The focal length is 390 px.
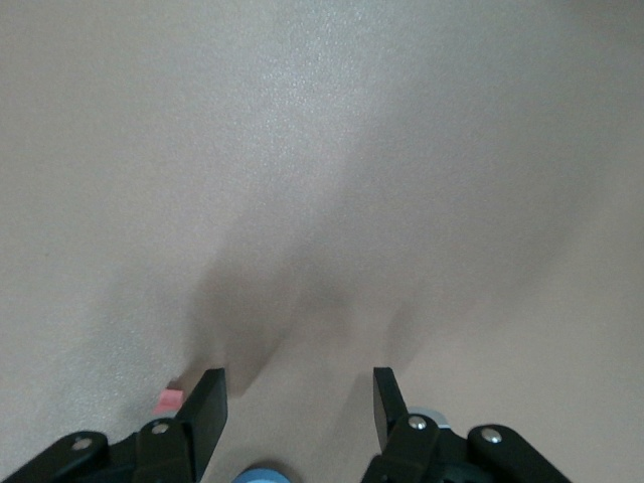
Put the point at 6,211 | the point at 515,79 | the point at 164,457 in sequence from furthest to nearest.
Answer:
1. the point at 515,79
2. the point at 6,211
3. the point at 164,457

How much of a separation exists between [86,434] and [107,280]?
6.4cm

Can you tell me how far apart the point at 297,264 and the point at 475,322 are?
84 millimetres

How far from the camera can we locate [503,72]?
0.169 metres

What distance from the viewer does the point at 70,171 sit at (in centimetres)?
15.0

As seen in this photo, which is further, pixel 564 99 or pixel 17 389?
pixel 564 99

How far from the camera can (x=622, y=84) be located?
0.577ft

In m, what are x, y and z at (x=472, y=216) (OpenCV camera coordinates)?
(0.065, -0.012, 0.171)

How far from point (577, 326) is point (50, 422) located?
23.1 centimetres

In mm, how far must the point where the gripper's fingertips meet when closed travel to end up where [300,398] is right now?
7

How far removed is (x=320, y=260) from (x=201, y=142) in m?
0.068

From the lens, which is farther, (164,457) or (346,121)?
(346,121)

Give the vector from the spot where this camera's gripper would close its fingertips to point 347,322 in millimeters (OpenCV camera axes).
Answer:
(21, -26, 3)

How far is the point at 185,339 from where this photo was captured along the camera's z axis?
0.520ft

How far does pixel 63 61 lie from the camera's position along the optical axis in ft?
0.484

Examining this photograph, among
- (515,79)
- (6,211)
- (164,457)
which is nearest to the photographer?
(164,457)

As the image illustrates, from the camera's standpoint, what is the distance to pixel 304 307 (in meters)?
0.164

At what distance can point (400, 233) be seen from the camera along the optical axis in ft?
0.548

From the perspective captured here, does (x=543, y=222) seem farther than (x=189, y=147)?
Yes

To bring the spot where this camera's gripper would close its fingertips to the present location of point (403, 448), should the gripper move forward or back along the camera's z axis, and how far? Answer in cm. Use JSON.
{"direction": "back", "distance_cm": 6.5}

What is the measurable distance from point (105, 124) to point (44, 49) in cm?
3.4

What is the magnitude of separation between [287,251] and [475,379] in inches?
4.06

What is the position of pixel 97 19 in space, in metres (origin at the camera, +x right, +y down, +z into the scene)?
(-0.087, -0.086, 0.148)

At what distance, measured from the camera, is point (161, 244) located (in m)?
0.155

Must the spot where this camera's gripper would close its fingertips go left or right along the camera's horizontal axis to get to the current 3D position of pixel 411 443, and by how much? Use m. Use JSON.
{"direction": "right", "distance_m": 0.034}

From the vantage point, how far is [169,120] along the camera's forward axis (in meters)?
0.153

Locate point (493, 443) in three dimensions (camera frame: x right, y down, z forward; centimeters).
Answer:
(4.4, 5.2, 10.0)
